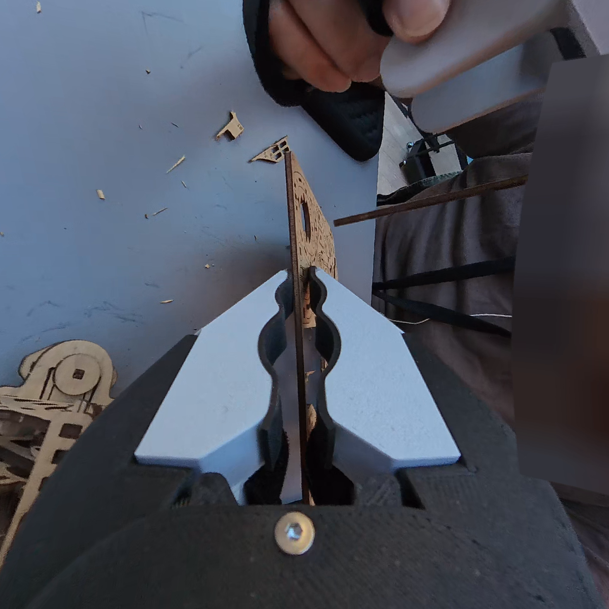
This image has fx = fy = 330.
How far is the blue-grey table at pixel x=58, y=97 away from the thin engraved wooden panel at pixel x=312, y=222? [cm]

~12.8 centimetres

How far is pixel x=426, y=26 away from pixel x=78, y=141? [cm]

~15.3 centimetres

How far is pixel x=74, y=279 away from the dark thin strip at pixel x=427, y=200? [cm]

~23.9 centimetres

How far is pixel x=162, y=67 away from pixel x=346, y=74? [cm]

~11.3 centimetres

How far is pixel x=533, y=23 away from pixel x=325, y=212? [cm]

~22.4 centimetres

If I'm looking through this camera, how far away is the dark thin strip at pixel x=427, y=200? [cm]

That's 26.0 centimetres.

